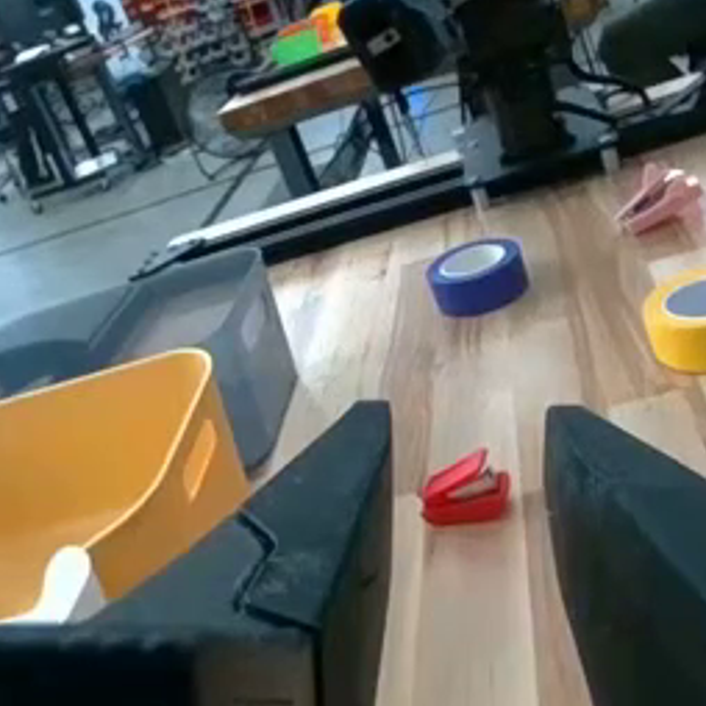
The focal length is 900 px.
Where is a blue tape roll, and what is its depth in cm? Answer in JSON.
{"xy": [479, 282], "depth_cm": 56.5}
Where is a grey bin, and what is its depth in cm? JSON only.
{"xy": [65, 337], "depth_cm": 65.4}
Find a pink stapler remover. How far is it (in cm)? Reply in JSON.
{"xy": [671, 195], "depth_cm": 59.1}
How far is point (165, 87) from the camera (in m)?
4.996
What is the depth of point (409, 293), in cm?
63.9
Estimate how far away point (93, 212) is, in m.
4.772
